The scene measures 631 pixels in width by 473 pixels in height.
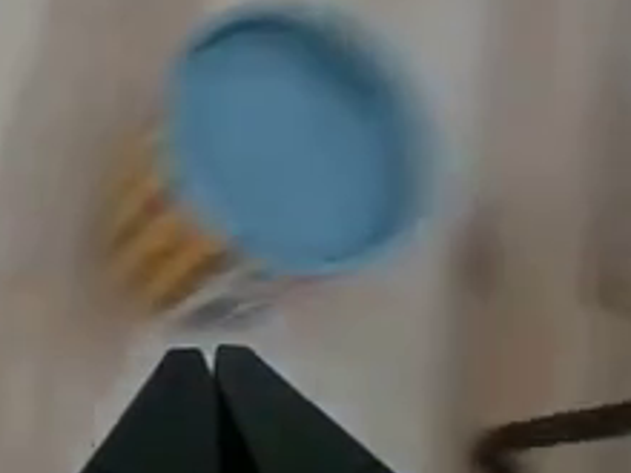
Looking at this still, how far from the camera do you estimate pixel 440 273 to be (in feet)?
0.84

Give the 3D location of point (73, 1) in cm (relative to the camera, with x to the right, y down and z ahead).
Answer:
(-6.2, -6.0, 23.3)

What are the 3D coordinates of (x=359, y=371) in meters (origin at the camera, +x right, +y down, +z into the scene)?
(0.010, 0.033, 0.239)

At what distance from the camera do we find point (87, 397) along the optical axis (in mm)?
209

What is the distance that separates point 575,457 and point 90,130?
149 mm

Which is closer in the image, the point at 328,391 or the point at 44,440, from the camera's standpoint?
the point at 44,440

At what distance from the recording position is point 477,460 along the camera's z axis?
0.808ft

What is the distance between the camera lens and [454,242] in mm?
261

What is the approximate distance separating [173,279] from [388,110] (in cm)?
5.8

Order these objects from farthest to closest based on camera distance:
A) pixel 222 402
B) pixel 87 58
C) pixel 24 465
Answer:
pixel 87 58 > pixel 24 465 > pixel 222 402

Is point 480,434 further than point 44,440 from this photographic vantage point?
Yes

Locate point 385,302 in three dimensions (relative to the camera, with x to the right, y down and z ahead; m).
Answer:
(0.016, 0.017, 0.248)

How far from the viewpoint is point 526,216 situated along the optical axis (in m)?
0.27

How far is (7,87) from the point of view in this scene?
22.0 centimetres

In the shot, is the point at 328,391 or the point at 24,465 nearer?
the point at 24,465

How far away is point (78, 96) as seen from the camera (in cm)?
22.7

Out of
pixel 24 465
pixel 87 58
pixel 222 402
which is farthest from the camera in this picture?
pixel 87 58

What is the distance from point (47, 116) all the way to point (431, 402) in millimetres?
119

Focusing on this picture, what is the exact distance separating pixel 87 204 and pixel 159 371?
13.0 centimetres

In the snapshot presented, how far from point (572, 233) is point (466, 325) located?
0.04 m

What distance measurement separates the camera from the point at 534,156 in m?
0.28

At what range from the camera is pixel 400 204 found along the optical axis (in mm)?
200

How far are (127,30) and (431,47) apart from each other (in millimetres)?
88
